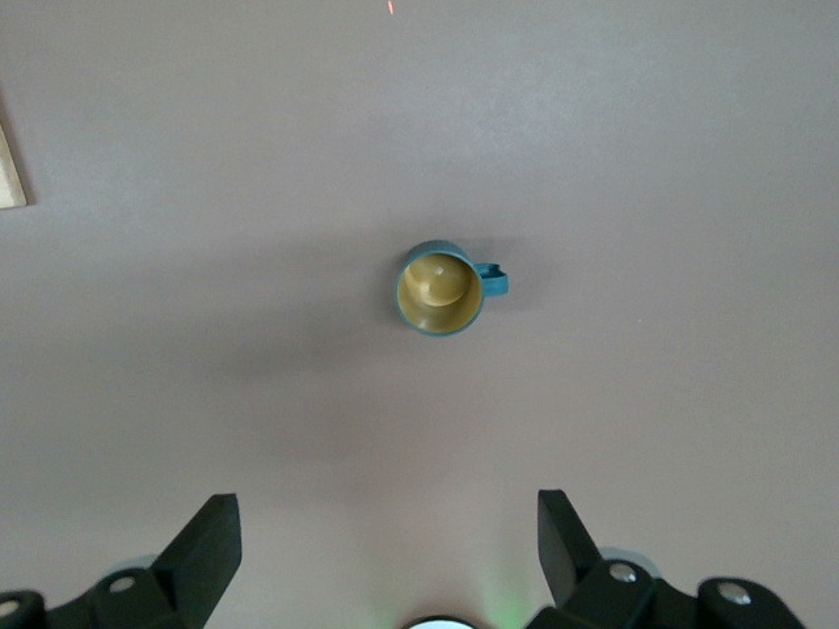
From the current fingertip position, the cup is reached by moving 0.04 m right, 0.05 m up and 0.38 m forward.
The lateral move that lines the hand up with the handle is 0.08 m right.
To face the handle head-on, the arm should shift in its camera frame up.
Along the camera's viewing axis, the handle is 0.48 m out.
